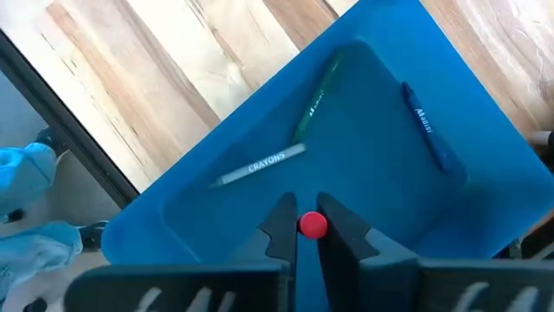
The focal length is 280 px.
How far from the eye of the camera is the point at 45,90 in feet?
0.755

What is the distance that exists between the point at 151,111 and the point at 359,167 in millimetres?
186

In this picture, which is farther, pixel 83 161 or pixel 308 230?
pixel 83 161

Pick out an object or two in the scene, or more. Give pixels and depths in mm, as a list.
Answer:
- dark teal bin (363,183): 251 mm

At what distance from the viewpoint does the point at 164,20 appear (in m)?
0.227

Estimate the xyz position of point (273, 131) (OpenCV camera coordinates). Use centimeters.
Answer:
(-0.8, -2.2, 24.1)

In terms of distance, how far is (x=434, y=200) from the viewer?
256 mm

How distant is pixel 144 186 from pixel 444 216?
27.0 cm

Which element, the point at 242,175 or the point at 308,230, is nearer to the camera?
the point at 308,230

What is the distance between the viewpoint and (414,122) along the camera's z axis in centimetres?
24.7

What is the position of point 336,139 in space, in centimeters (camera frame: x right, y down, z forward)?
(4.7, -1.5, 24.5)

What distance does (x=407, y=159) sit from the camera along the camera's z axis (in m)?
0.251

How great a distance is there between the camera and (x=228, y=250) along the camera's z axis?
25.1 centimetres

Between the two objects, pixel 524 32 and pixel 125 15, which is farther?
pixel 524 32

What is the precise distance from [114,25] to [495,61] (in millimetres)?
325

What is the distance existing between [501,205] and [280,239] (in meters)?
0.236

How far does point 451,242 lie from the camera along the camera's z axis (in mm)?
235

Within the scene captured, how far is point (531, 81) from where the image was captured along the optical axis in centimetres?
24.7
